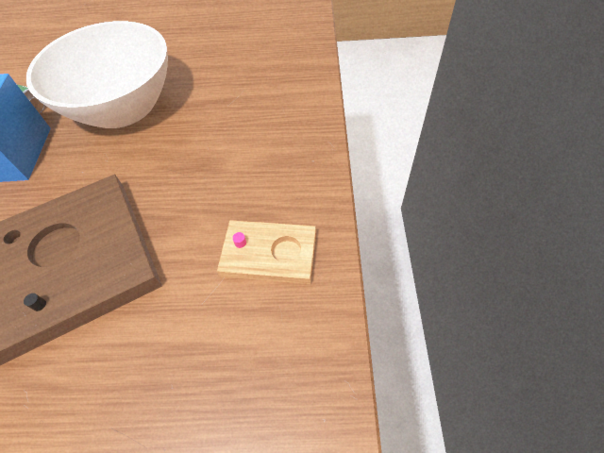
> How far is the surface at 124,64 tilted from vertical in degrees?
36°
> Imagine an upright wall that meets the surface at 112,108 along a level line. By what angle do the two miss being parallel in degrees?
17°
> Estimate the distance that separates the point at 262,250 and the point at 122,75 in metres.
0.26m
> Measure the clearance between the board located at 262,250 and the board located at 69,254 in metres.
0.04m
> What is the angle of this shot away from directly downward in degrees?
33°
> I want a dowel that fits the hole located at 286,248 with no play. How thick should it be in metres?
0.02m
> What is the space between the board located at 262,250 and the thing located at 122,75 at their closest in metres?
0.14m
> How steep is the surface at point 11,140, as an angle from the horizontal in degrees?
90°
